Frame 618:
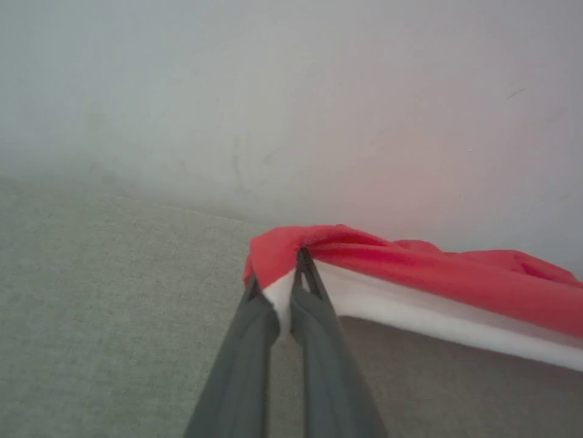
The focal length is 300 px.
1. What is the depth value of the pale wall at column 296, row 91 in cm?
27.7
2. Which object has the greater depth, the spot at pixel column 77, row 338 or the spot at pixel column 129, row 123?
spot at pixel column 129, row 123
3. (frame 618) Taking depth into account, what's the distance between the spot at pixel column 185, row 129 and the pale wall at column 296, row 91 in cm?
12.9
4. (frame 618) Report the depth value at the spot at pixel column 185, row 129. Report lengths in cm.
32.0
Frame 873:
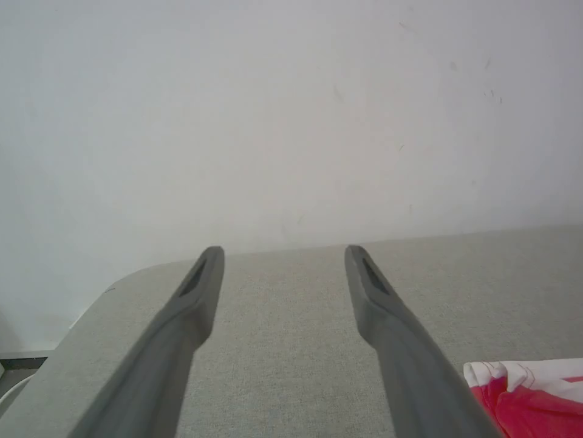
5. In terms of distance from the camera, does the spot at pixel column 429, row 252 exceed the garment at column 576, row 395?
Yes.
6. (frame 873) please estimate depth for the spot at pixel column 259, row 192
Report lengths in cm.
60.0
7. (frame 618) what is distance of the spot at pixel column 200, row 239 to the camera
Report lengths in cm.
22.4
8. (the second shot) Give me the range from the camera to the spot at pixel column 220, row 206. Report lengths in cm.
61.0
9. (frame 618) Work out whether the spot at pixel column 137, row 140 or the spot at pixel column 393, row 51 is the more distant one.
spot at pixel column 137, row 140
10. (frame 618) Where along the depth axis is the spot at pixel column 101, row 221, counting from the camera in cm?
21.3
